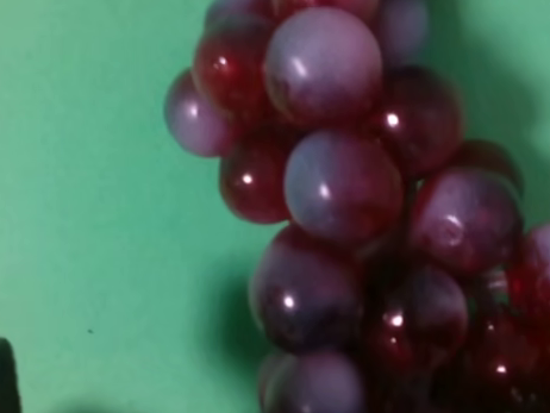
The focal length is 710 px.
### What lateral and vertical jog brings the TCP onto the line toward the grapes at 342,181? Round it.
right by 1 cm, then up by 3 cm

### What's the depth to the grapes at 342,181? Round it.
11 cm

